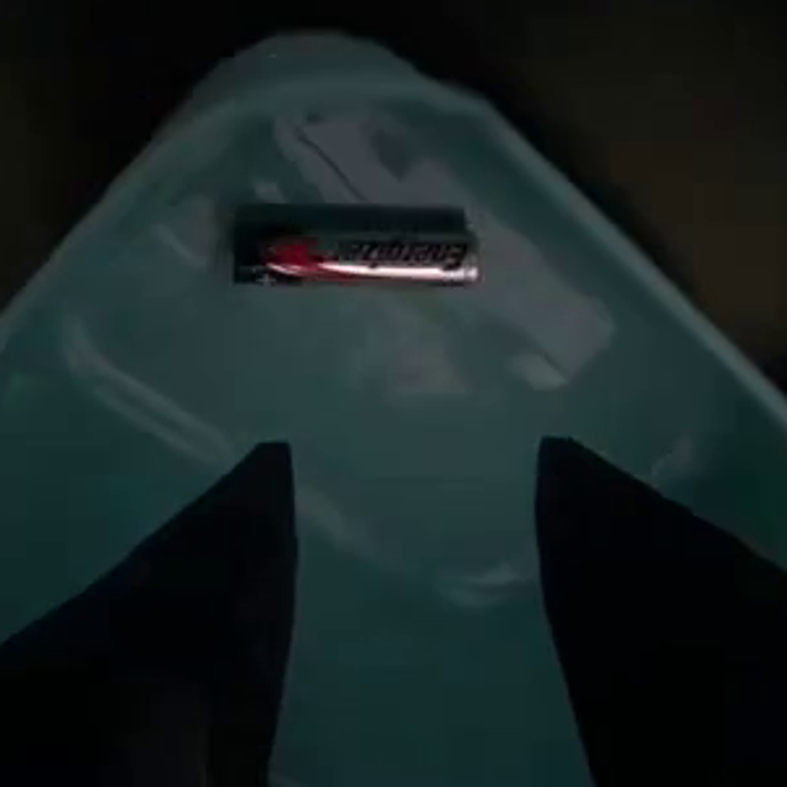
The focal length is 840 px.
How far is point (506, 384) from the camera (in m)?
0.172
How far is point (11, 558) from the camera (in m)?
0.128
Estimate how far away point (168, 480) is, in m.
0.164
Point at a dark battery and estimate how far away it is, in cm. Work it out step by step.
Location: (303, 243)
Edges: (233, 243), (475, 246)
Size in the image = √((475 - 233)² + (246 - 243)²) = 242 px
Real size ≈ 4.3 cm
Depth = focal length · real size / size in the image = 840 · 4.3 / 242 = 14.9 cm
